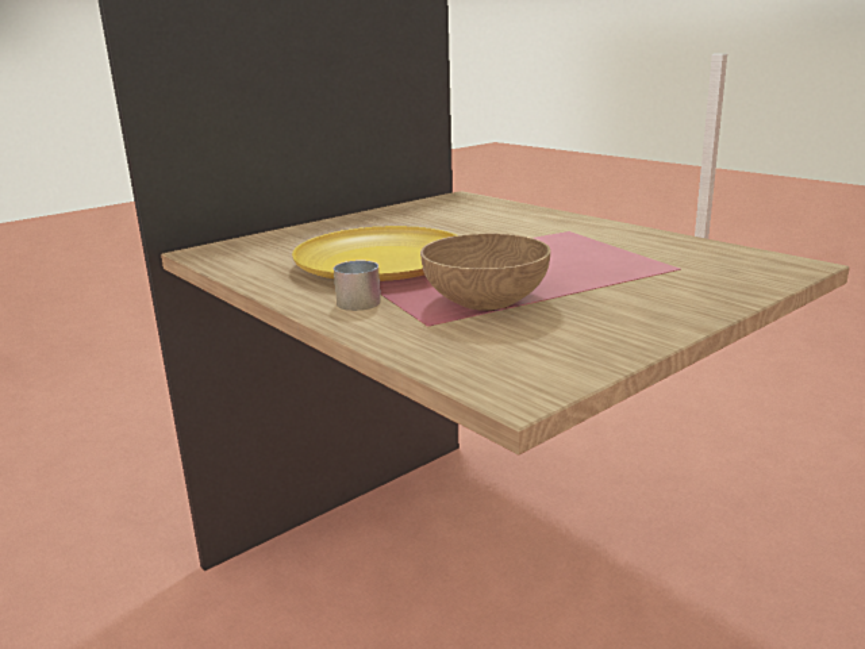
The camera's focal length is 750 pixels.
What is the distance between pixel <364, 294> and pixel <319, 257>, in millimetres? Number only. 251
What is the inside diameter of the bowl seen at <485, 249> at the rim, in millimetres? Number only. 163
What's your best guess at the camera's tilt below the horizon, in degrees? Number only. 21
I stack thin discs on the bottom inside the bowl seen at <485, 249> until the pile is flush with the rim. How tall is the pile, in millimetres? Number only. 66
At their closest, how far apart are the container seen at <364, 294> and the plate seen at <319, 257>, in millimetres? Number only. 14
